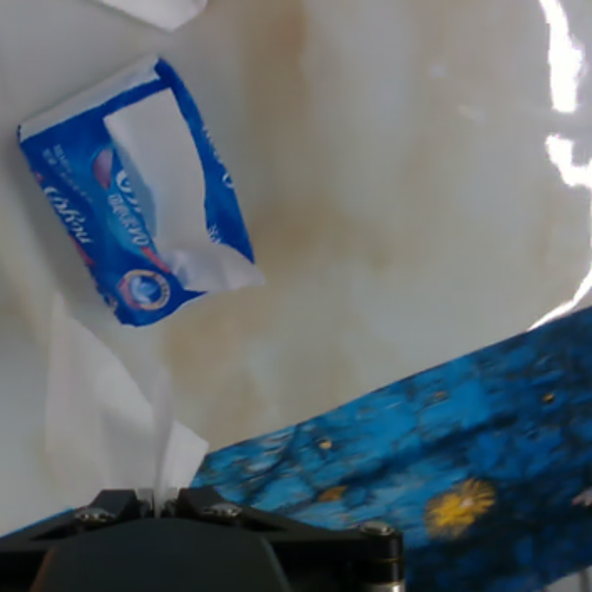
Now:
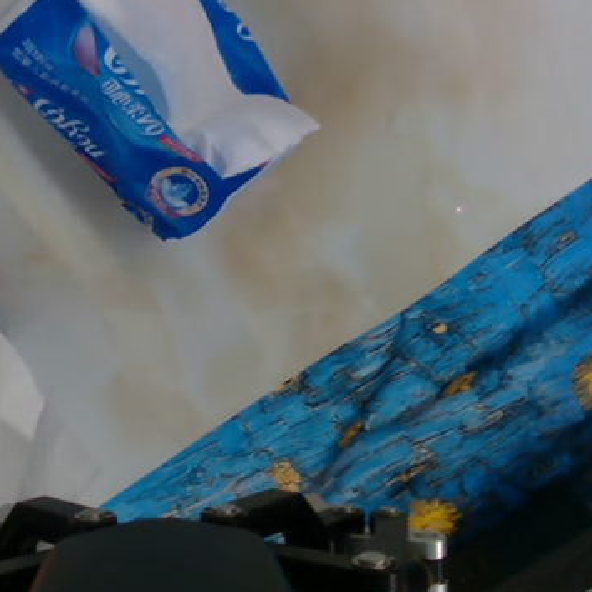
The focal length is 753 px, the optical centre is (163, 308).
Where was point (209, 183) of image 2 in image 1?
[172, 289]
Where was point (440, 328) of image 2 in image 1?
[326, 444]
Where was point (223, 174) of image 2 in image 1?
[184, 286]
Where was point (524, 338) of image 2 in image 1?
[391, 467]
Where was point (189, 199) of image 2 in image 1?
[152, 297]
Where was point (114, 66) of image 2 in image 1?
[122, 185]
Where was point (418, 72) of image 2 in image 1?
[354, 239]
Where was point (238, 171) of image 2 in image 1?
[197, 289]
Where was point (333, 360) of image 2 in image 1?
[235, 450]
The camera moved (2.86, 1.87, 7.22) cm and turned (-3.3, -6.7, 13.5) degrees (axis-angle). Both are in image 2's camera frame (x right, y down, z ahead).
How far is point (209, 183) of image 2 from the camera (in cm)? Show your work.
Same point in image 1: (172, 289)
Lens distortion: small
Corrected for the turn = (172, 289) rotated by (3.3, 6.7, -13.5) degrees = (250, 234)
Shift in y = 234 - 183 = 51 px
Pixels from centre = 234 - 308 = -74 px
Depth = (focal length × move down - pixels from centre × move ahead) / shift = (753 × 1.87 - (-74) × 7.22) / 51 = (1408.11 - (-534.28)) / 51 = 1942.39 / 51 = 38.1 cm
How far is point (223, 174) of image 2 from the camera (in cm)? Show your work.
Same point in image 1: (184, 286)
Lens distortion: small
Corrected for the turn = (184, 286) rotated by (3.3, 6.7, -13.5) degrees = (261, 228)
Shift in y = 228 - 174 = 54 px
Pixels from centre = 228 - 308 = -80 px
Depth = (focal length × move down - pixels from centre × move ahead) / shift = (753 × 1.87 - (-80) × 7.22) / 54 = (1408.11 - (-577.6)) / 54 = 1985.71 / 54 = 36.8 cm
